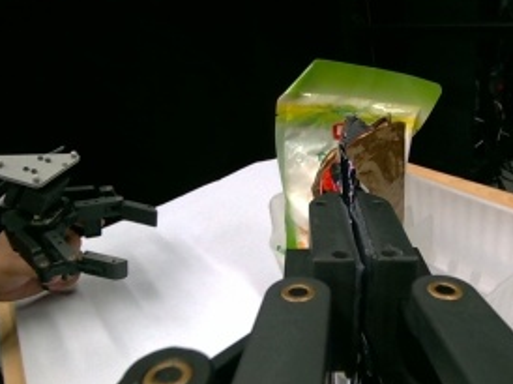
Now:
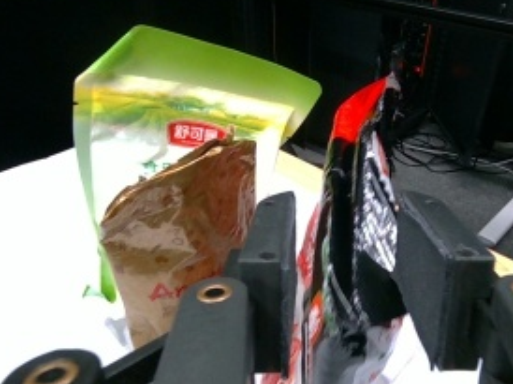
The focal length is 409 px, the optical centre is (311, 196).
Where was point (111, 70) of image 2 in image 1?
[298, 91]
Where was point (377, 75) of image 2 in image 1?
[477, 98]
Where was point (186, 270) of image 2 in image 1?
hidden
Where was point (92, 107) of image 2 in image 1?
[286, 116]
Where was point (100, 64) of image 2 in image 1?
[292, 88]
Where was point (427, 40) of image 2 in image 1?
out of view
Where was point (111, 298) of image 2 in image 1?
hidden
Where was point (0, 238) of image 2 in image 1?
[203, 231]
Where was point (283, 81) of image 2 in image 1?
[412, 87]
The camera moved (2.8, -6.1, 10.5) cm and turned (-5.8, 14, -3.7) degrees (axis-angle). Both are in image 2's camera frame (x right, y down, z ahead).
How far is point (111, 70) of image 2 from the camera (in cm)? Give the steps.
Match in image 1: (298, 91)
Lens distortion: small
With the camera's turn undone = (298, 91) rotated by (5.8, -14, 3.7) degrees = (202, 36)
Parallax in x = 202 - 111 = 91 px
Pixels from centre = 202 - 311 = -109 px
Depth = (focal length × move right - pixels from centre × move ahead) / parallax = (409 × 2.8 - (-109) × 10.5) / 91 = (1145.2 - (-1144.5)) / 91 = 2289.7 / 91 = 25.2 cm
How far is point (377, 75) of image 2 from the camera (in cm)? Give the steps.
Match in image 1: (477, 98)
Lens distortion: small
With the camera's turn undone = (477, 98) rotated by (5.8, -14, 3.7) degrees = (379, 69)
Parallax in y = 69 - 75 = -6 px, too small to triangulate
Estimated depth ≈ 159.1 cm
